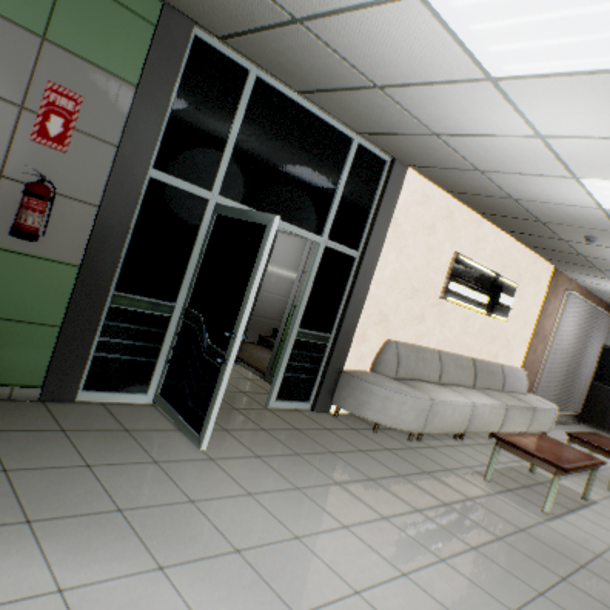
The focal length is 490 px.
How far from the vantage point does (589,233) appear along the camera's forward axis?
6.83 m

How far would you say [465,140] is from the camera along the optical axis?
4.72m

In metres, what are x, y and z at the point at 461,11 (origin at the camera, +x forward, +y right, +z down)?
(2.72, 0.88, -1.66)

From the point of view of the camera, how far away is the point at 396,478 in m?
4.93

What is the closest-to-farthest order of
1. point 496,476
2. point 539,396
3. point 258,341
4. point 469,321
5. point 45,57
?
1. point 45,57
2. point 496,476
3. point 469,321
4. point 258,341
5. point 539,396

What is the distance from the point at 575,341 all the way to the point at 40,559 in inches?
492

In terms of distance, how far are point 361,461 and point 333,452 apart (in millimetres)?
289

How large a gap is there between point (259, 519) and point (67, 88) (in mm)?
3280

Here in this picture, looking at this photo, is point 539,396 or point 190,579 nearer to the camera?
point 190,579

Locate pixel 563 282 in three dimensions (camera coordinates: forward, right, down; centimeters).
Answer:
(1108, 560, -53)

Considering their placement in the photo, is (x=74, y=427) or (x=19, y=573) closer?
(x=19, y=573)

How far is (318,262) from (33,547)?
13.1 ft

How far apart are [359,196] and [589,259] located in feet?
16.3

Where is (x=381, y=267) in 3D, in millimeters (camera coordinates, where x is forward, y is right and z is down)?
(6450, 976, -512)

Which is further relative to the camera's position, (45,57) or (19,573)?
(45,57)

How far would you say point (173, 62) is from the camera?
12.6ft

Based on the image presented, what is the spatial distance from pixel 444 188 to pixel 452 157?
1451 millimetres

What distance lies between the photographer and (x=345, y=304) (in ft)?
20.3

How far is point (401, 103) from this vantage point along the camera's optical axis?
14.1 ft

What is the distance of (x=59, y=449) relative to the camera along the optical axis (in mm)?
3272

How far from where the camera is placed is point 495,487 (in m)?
5.72

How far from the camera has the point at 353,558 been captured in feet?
10.6

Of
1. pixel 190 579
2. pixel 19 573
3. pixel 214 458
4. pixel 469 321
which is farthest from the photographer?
pixel 469 321
